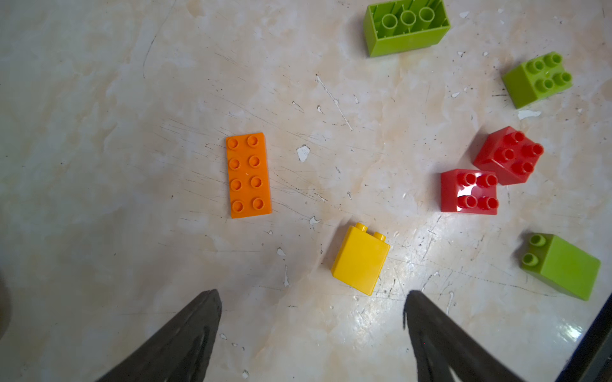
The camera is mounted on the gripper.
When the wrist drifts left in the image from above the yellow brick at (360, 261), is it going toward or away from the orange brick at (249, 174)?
Toward
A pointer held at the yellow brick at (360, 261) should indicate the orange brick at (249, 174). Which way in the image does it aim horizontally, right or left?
Left
